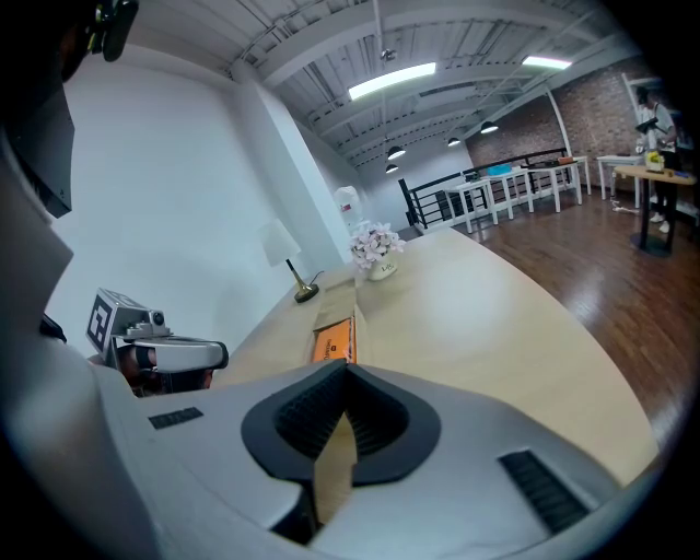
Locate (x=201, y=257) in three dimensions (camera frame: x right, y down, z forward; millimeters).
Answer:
(-640, -92, 581)

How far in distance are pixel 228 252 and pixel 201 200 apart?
30.1 cm

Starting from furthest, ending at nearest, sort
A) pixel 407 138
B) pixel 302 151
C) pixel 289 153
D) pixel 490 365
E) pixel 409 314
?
pixel 407 138 → pixel 302 151 → pixel 289 153 → pixel 409 314 → pixel 490 365

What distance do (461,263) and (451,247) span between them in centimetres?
14.0

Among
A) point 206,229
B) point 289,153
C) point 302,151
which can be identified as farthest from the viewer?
point 302,151

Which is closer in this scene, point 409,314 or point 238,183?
point 409,314

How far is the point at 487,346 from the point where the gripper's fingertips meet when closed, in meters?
0.263

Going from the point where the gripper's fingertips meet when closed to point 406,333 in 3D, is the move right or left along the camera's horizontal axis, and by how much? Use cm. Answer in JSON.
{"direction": "right", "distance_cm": 13.0}

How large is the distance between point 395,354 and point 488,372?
163mm

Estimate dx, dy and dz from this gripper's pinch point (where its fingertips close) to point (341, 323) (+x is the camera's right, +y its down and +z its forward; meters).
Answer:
(-0.006, 0.039, 0.227)

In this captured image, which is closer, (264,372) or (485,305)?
(485,305)

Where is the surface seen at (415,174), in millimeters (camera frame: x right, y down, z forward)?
(2101, -3283, 4499)

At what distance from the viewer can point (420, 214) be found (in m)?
3.110

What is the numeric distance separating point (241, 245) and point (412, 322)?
89.1cm

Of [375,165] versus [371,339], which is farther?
[375,165]

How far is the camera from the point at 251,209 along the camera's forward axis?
36.15 inches

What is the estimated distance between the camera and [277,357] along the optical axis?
44.9 cm

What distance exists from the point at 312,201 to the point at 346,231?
0.550 m

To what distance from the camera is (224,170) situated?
762 mm

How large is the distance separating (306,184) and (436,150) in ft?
17.395

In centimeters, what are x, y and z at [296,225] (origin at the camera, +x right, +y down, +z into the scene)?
(-42.0, -43.2, 128.8)

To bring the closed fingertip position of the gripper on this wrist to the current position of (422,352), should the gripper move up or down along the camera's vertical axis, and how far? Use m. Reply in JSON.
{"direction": "down", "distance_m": 0.081}

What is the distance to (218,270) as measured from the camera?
0.642 m

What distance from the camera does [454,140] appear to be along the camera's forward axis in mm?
3675

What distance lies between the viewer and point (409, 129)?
3479mm

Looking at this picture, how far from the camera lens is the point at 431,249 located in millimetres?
635

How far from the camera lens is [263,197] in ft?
3.427
